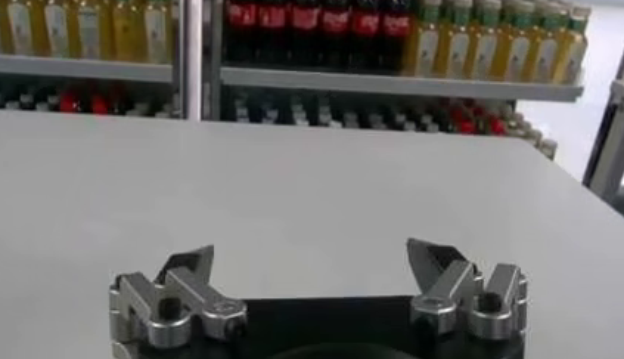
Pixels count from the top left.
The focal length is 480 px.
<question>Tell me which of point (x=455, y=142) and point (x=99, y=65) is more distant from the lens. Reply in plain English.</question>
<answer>From the camera's viewpoint, the farther of point (x=455, y=142) and point (x=99, y=65) is point (x=99, y=65).</answer>
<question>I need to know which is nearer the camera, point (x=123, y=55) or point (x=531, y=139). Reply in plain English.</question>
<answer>Of point (x=123, y=55) and point (x=531, y=139), the camera is closer to point (x=123, y=55).</answer>
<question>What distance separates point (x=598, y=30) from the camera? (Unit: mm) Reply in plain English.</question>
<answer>The z-distance from the camera to point (x=598, y=30) is 1648 millimetres.</answer>
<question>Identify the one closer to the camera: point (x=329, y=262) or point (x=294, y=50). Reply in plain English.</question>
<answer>Between point (x=329, y=262) and point (x=294, y=50), the one more in the foreground is point (x=329, y=262).</answer>
